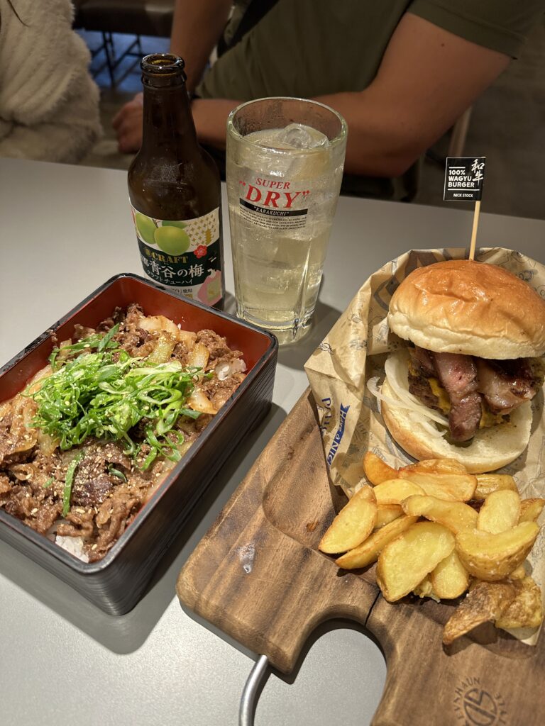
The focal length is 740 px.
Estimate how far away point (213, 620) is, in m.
0.39
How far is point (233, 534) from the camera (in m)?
0.41
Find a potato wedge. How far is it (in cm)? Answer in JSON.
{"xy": [494, 550], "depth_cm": 36.8}
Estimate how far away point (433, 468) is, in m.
0.42
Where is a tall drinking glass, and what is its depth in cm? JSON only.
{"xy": [282, 207], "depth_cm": 45.7}
